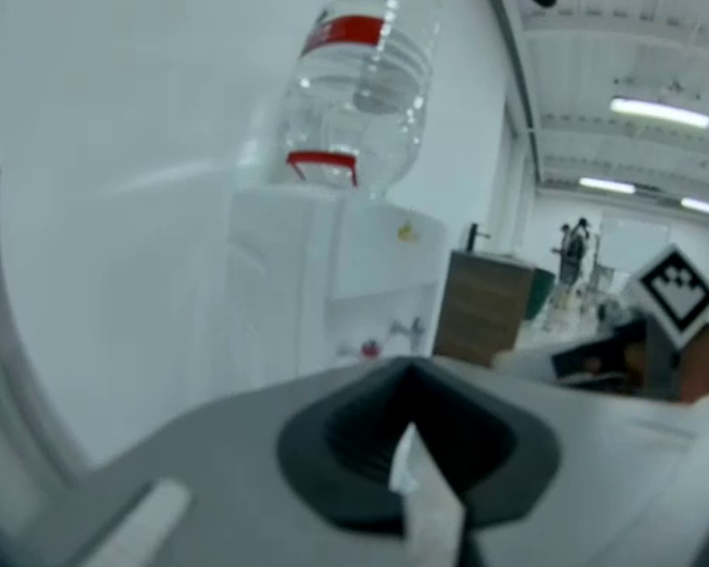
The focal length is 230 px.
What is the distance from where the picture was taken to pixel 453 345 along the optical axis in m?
1.099

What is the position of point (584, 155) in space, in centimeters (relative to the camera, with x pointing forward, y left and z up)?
(249.9, -411.7, 224.1)

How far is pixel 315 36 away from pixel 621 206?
609.6 centimetres

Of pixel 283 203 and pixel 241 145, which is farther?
pixel 241 145

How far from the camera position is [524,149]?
2.472 metres

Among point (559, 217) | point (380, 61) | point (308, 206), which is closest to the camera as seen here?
point (308, 206)

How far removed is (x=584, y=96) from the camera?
1.355 metres

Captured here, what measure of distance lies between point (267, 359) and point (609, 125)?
430.8 cm

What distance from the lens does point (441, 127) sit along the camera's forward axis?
0.832m

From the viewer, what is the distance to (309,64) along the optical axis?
0.259 metres

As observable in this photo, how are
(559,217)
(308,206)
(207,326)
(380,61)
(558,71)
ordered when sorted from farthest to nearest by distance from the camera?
(559,217)
(558,71)
(207,326)
(380,61)
(308,206)

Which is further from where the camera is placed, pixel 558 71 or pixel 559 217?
pixel 559 217

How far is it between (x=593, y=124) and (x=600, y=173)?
177.4 centimetres

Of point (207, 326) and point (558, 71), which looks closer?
point (207, 326)

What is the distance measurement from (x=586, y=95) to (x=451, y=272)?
3.102 m

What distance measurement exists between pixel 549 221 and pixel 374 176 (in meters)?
5.518

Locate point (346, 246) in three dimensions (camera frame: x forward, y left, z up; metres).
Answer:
(0.227, 0.008, 0.036)

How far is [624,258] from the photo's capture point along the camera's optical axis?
84.07 inches

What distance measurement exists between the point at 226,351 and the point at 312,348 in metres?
0.361

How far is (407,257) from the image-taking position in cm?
30.3

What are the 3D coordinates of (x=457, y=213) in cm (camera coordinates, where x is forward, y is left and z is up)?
(119.3, -58.4, 39.1)

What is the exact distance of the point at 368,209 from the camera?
0.759 ft

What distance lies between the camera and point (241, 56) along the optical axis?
312 millimetres
